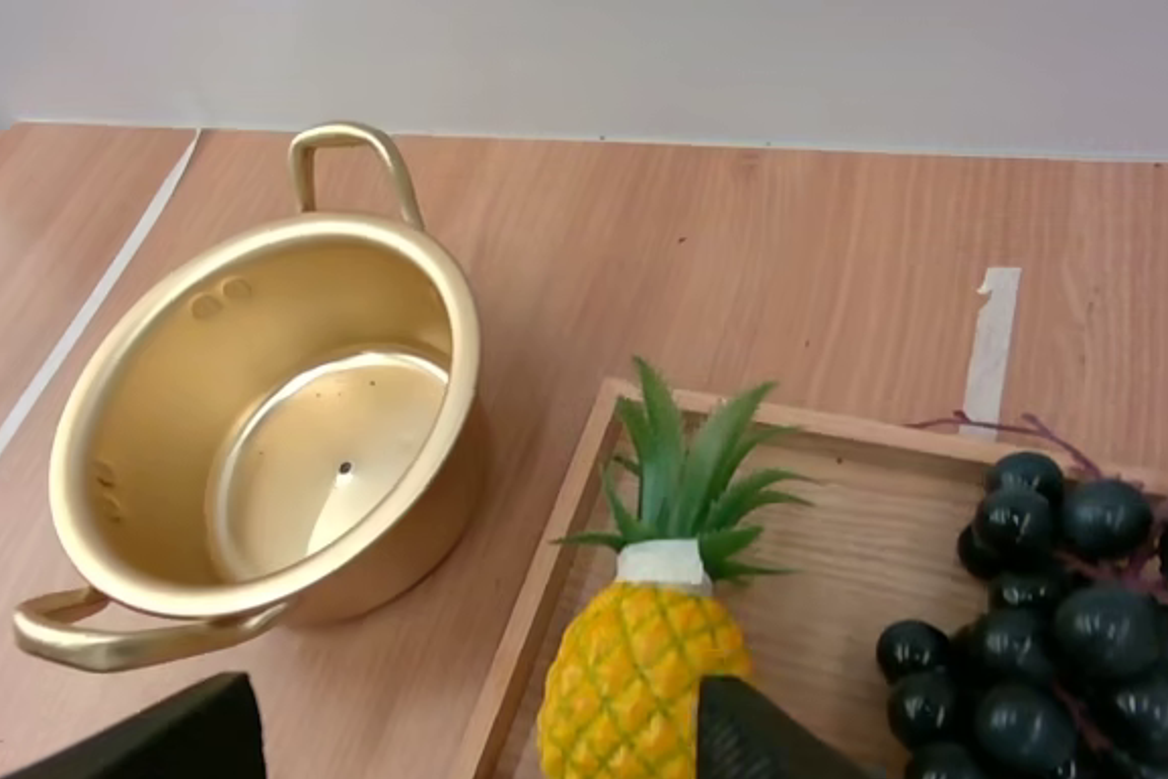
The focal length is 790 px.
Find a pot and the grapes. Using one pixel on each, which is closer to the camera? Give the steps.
Pot: pixel (147, 435), depth ≈ 31.3 cm
Grapes: pixel (1049, 650), depth ≈ 19.1 cm
Comparison: 19.1 < 31.3
Answer: grapes
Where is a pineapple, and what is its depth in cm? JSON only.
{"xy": [633, 692], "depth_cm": 19.9}
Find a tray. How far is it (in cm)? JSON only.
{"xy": [846, 589], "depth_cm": 25.3}
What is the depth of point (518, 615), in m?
0.261
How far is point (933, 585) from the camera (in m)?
0.246
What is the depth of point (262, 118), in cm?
45.7
